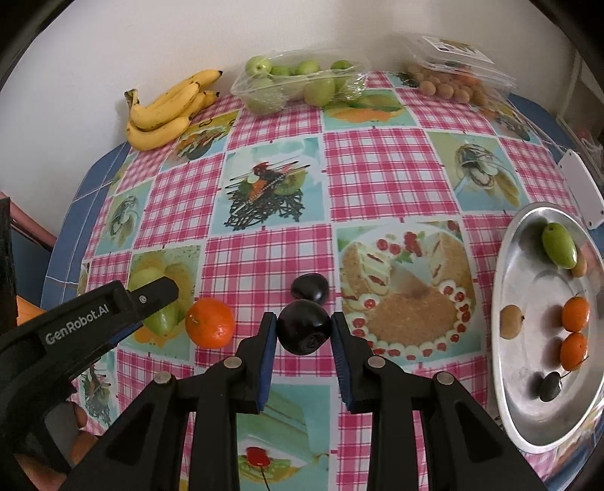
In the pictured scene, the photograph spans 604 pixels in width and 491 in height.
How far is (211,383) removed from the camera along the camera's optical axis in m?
0.065

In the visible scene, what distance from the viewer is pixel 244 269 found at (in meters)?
0.195

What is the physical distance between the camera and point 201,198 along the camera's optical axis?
0.240 metres

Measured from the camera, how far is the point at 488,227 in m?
0.161

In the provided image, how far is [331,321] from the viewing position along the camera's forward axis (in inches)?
4.54

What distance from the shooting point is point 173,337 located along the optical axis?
0.184 metres

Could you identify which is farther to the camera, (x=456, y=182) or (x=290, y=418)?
(x=456, y=182)

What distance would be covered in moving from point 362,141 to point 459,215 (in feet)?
0.419

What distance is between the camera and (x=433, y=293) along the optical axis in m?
0.155

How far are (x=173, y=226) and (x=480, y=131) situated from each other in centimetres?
40.4

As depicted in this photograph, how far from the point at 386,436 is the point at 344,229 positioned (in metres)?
0.162

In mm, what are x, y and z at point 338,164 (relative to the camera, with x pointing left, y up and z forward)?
(-38, 95, 217)

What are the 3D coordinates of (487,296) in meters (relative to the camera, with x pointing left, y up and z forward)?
(-0.152, -0.030, 0.142)

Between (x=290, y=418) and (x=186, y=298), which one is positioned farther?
(x=186, y=298)

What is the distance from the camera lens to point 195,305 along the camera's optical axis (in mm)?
158

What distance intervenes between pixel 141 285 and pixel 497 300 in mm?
250

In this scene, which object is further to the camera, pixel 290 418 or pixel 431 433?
pixel 290 418

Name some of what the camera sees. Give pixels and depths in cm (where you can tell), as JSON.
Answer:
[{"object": "dark plum", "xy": [304, 327], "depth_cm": 11.0}, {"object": "metal tray", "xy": [510, 264]}, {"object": "bananas", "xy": [166, 110], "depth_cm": 27.4}, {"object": "tablecloth", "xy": [378, 170], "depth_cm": 20.5}]
